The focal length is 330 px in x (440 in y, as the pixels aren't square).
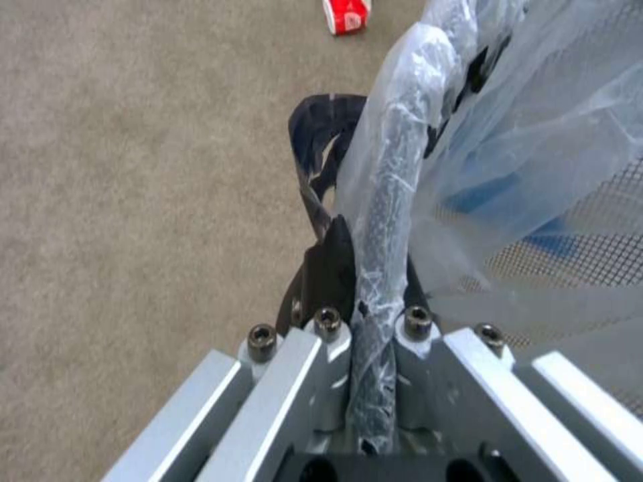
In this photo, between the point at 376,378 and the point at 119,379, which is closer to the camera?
the point at 376,378

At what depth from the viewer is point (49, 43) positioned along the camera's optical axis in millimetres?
565

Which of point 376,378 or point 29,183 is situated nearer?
point 376,378

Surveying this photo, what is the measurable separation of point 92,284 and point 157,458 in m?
0.471

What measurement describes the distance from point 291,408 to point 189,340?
0.408 m

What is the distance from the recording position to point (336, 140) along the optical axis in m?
0.172

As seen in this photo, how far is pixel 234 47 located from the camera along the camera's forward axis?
65.0cm

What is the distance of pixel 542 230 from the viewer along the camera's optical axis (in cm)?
20.2

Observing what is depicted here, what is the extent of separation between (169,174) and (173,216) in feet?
0.189

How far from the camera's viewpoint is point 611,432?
0.063 metres

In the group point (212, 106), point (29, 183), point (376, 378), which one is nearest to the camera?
point (376, 378)

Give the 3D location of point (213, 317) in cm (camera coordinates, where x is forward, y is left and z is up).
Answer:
(45.1, 15.1, -7.7)

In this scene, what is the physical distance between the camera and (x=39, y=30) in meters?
0.573

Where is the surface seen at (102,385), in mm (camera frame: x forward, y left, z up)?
(399, 272, -131)

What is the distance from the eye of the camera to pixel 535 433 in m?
0.062

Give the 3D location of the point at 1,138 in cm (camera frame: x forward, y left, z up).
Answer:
(48.2, 47.9, 11.7)

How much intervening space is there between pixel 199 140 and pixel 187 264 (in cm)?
17.0

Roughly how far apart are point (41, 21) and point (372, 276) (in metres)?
0.772

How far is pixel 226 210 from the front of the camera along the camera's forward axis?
50.9 cm

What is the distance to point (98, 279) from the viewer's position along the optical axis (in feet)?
1.456

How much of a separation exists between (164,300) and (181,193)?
131mm

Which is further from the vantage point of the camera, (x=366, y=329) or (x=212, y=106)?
(x=212, y=106)

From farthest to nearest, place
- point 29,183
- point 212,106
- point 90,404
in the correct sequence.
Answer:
point 212,106 → point 29,183 → point 90,404
